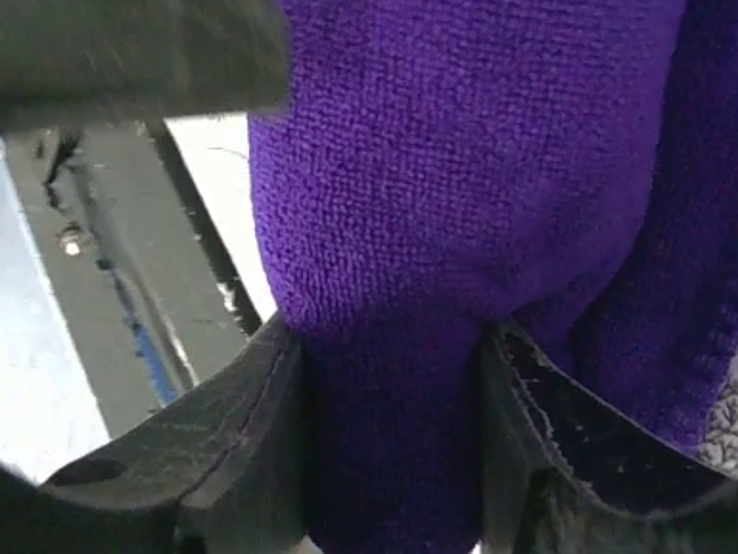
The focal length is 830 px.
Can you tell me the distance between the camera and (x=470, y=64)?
0.323 feet

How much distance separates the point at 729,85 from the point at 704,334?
3.9 centimetres

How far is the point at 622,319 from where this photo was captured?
0.135m

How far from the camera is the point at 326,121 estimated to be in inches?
4.11

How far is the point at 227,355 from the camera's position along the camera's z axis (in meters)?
0.263

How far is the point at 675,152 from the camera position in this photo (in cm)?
12.4

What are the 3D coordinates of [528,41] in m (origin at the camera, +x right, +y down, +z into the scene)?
(0.019, -0.028, 0.097)

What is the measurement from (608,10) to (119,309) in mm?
250

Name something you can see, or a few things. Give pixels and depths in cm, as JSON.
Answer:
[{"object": "cloth", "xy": [390, 359], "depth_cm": 11.7}, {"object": "purple towel", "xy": [482, 33], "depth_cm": 9.7}]

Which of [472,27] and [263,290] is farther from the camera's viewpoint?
[263,290]

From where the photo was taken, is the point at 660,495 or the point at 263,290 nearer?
the point at 660,495

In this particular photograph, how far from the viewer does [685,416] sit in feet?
0.441

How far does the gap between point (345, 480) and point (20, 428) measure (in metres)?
0.364

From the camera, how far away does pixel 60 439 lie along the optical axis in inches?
15.39

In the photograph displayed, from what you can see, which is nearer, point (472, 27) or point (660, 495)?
point (660, 495)

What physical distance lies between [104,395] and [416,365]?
0.815 ft

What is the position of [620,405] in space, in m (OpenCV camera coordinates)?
(0.042, 0.021, 0.139)

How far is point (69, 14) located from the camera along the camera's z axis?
8.5 centimetres
